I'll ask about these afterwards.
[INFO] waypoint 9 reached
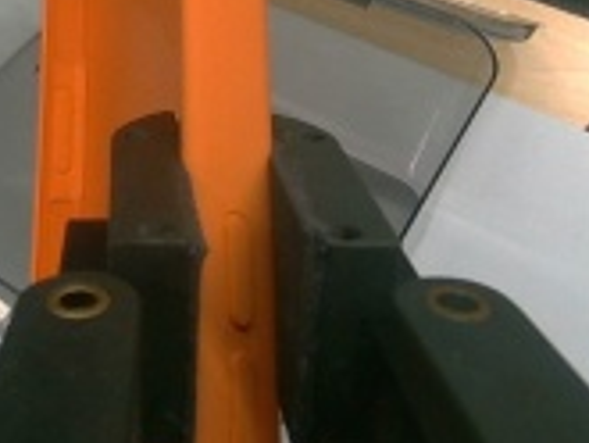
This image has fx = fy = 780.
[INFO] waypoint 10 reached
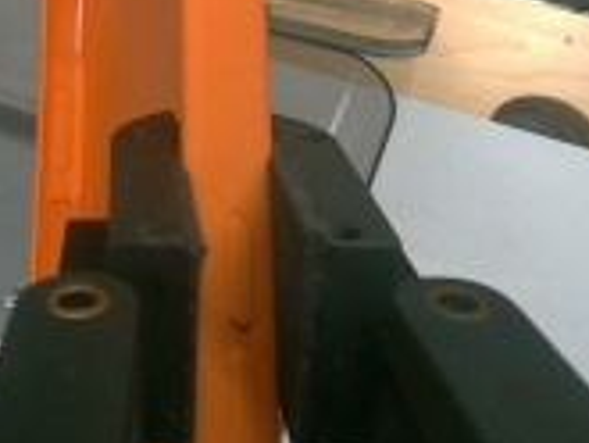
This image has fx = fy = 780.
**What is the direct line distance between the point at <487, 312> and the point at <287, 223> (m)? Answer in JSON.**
{"estimate_m": 0.022}

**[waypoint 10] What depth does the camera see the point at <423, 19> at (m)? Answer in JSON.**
{"estimate_m": 0.343}

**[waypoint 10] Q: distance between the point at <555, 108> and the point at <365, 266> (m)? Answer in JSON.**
{"estimate_m": 0.343}

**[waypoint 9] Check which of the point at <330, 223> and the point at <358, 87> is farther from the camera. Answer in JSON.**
{"estimate": "point at <358, 87>"}

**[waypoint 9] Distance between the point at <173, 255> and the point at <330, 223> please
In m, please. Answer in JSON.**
{"estimate_m": 0.016}

